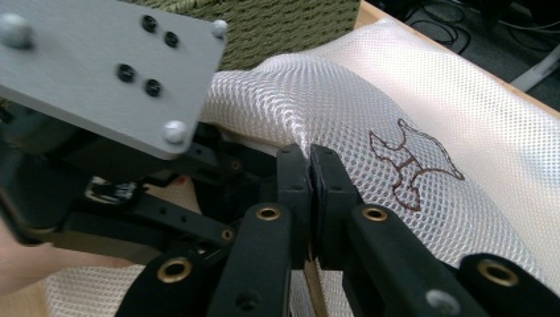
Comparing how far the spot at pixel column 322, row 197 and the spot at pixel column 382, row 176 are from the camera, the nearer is the spot at pixel column 322, row 197.
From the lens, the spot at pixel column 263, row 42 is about 29.4 cm away.
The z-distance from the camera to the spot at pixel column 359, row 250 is 8.2 cm.
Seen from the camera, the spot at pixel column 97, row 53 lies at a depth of 6.8 cm.
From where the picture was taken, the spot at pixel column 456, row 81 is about 31.4 cm away.
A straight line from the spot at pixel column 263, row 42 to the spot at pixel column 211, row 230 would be 22.0 cm long.
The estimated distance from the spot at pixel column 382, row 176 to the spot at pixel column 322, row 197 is 8.0 cm.
